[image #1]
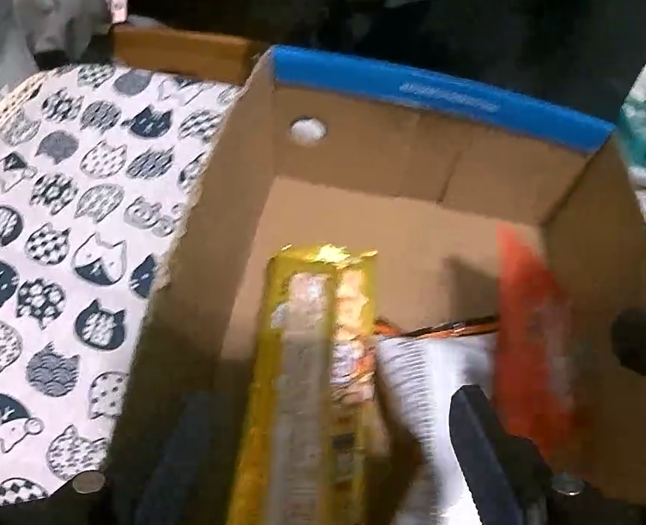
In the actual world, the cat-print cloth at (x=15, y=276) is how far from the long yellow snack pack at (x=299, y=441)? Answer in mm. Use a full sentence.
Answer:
From the cat-print cloth at (x=15, y=276) to the long yellow snack pack at (x=299, y=441) it is 258 millimeters.
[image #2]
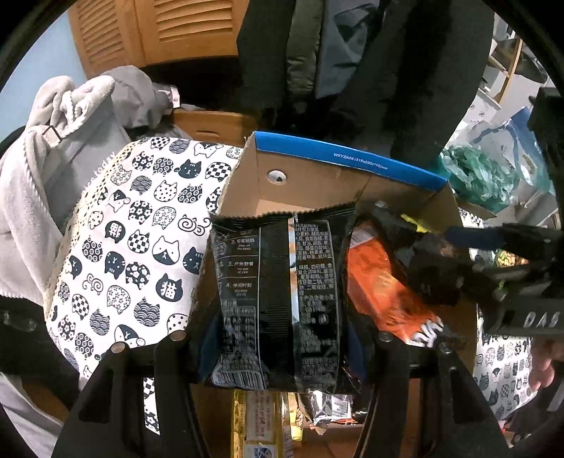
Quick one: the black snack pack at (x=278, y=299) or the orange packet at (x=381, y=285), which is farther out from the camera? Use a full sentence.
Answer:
From the camera's viewpoint, the farther of the orange packet at (x=381, y=285) and the black snack pack at (x=278, y=299) is the orange packet.
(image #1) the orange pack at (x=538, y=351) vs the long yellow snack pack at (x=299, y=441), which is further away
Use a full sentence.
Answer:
Ranking the orange pack at (x=538, y=351) and the long yellow snack pack at (x=299, y=441) by depth, the farther comes out as the orange pack.
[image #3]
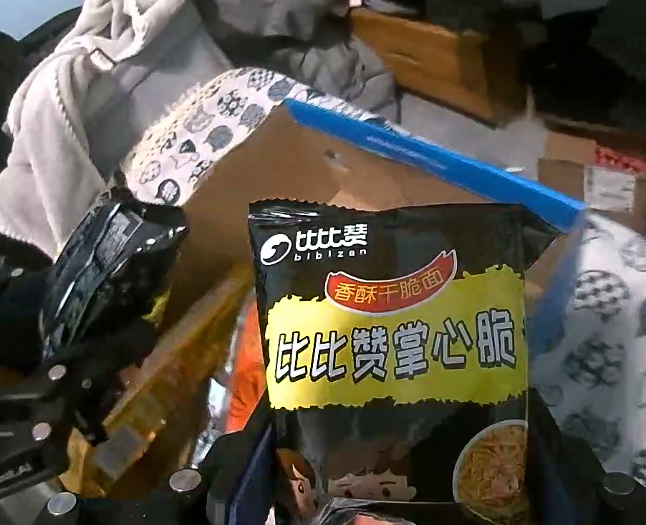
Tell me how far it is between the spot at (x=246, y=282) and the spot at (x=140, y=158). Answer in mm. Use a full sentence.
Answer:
A string stretched from the spot at (x=246, y=282) to the spot at (x=140, y=158) would measure 327 millimeters.
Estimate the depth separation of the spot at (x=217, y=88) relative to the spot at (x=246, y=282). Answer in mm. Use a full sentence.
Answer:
The depth of the spot at (x=217, y=88) minus the depth of the spot at (x=246, y=282) comes out to 226 millimeters.
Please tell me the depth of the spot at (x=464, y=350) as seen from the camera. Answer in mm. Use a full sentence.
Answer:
Measured from the camera, the spot at (x=464, y=350) is 88 millimeters away.
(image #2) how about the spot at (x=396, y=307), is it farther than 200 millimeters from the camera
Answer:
no
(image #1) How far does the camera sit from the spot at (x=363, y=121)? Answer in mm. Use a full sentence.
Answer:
Looking through the camera, the spot at (x=363, y=121) is about 283 millimeters away.
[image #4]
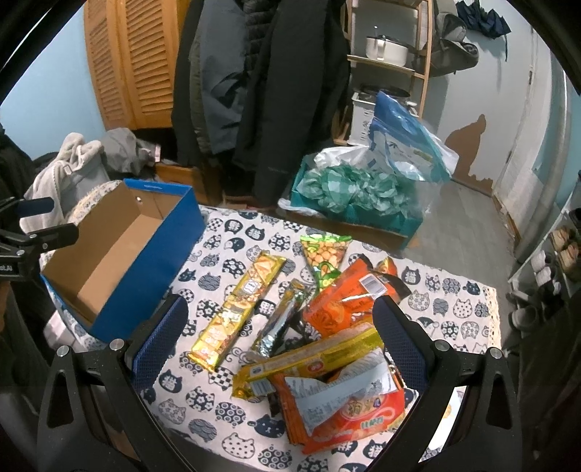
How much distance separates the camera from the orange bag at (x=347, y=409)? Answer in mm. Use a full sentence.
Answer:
From where the picture was taken, the orange bag at (x=347, y=409) is about 203 millimeters away.
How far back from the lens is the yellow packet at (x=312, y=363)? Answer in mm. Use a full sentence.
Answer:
Relative to the camera, the yellow packet at (x=312, y=363) sits at a depth of 221 millimeters.
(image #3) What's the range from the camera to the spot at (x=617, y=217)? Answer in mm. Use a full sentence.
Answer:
The spot at (x=617, y=217) appears at a camera distance of 533 millimeters.
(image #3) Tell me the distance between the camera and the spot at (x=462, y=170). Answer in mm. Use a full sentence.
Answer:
The spot at (x=462, y=170) lies at roughly 223 millimeters from the camera.
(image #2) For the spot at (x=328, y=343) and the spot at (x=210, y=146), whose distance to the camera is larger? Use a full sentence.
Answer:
As for the spot at (x=328, y=343) and the spot at (x=210, y=146), the farther away is the spot at (x=210, y=146).
